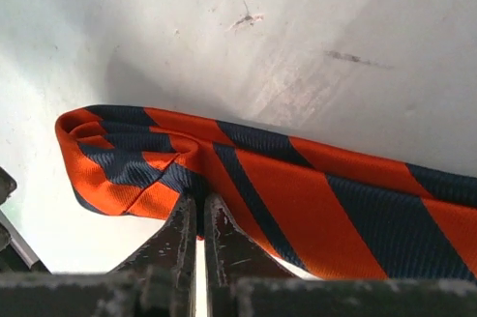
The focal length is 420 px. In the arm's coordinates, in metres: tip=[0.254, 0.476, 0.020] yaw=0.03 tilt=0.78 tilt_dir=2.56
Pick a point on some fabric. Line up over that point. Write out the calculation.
Fabric: at (360, 216)
Spot straight below the gripper: (216, 188)
Offset right in the image ≈ 0.056 m
Offset up in the image ≈ 0.017 m (as if seen from straight overhead; perspective puts the point's pixel below the landing spot)
Image right, in the arm's axes = (cos(yaw), sin(yaw)) = (cos(0.03), sin(0.03)) = (1.000, 0.030)
Image up, in the arm's axes = (-sin(yaw), cos(yaw)) = (-0.030, 1.000)
Move = offset right * image right + offset up * image up = 0.056 * (1.000, 0.030) + 0.017 * (-0.030, 1.000) = (0.055, 0.019) m
New position = tip + move = (0.254, 0.476) + (0.055, 0.019) = (0.309, 0.495) m
Length of the move = sqrt(0.055^2 + 0.019^2) = 0.058 m
Lined up before moving (within 0.02 m)? 0.058 >= 0.02, so no
